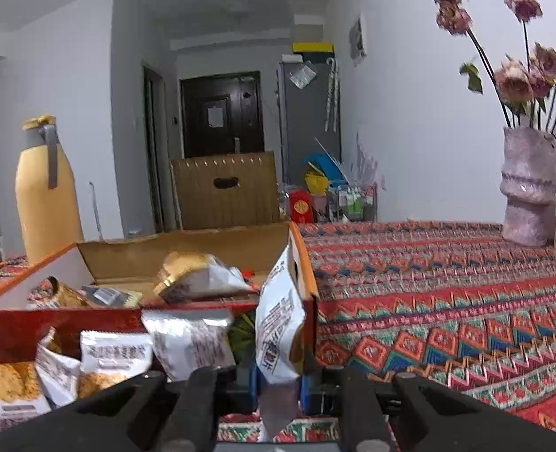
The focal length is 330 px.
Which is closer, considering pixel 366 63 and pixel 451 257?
pixel 451 257

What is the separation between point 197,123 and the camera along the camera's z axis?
465.4cm

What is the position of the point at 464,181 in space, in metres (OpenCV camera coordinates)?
(0.644, -0.175, 1.015)

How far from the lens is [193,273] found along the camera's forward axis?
0.21 metres

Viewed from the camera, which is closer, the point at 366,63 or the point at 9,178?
the point at 366,63

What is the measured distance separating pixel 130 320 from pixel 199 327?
0.199 feet

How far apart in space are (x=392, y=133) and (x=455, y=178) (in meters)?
0.69

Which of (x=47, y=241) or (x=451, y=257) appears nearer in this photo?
(x=451, y=257)

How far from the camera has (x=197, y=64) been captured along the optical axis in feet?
14.43

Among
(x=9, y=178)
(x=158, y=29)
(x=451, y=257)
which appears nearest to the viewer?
(x=451, y=257)

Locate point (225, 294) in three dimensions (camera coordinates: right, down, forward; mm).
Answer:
(-37, 48, 225)

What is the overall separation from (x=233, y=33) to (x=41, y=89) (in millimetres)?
2702

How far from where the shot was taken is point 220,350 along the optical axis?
0.618 ft

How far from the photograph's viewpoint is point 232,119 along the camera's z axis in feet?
15.34

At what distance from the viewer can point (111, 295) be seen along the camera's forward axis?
36.4 centimetres

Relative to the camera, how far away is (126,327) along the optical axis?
211mm

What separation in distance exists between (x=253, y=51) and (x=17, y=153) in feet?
11.23

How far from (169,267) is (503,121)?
953 millimetres

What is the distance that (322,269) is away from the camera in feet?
1.51

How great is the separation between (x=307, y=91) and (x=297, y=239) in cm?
289.8

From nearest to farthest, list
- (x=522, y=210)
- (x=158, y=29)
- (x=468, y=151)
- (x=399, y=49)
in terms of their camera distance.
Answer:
(x=522, y=210), (x=468, y=151), (x=399, y=49), (x=158, y=29)

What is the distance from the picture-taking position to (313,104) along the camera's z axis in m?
2.97

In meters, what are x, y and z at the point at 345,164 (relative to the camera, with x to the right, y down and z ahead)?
(0.602, -0.559, 2.900)
